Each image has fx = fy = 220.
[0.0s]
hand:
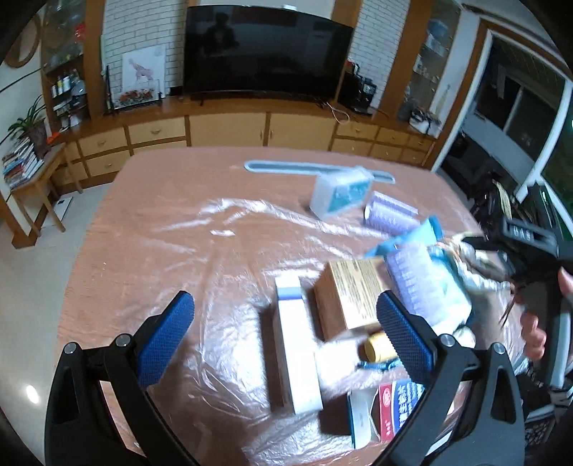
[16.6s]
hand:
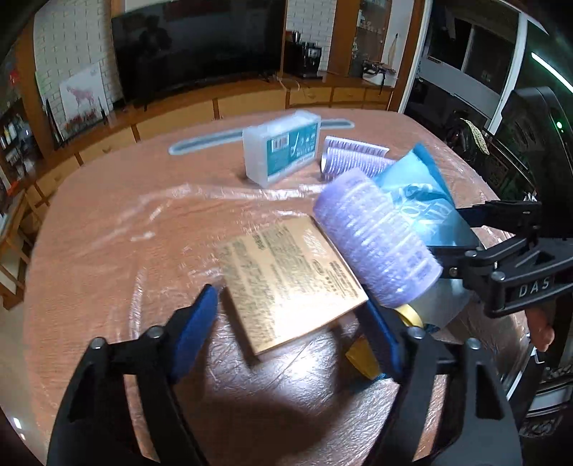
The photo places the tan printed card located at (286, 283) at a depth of 4 in.
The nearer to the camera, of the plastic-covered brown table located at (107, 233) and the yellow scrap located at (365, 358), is the yellow scrap.
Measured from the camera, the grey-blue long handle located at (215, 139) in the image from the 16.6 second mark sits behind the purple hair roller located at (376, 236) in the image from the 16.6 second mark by 6 in.
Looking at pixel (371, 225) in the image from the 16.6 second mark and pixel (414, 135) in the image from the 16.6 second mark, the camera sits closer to pixel (371, 225) in the image from the 16.6 second mark.
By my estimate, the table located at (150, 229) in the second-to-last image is 8 in from the camera.
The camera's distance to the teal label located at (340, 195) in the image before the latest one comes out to 10 in.
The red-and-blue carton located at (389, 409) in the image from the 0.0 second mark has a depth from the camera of 4 in.
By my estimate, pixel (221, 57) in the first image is 43 in from the camera.
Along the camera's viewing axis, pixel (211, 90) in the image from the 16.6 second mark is 50 in out.
